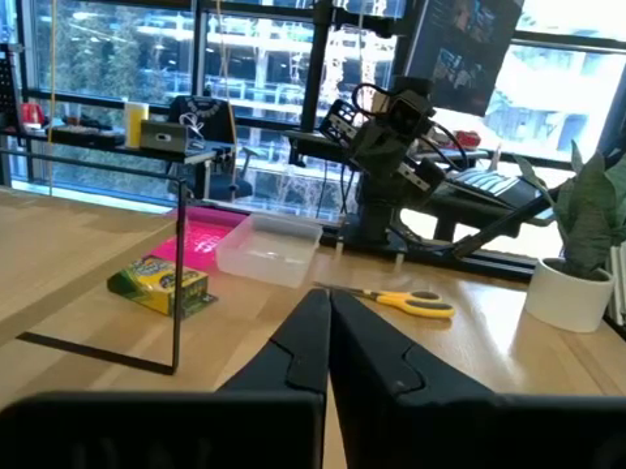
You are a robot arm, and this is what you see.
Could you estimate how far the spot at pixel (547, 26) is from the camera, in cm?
298.4 centimeters.
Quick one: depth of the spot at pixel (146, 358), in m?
0.387 meters.
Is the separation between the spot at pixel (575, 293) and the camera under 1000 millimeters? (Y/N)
Y.
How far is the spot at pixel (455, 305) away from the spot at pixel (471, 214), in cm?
48.8 centimeters.
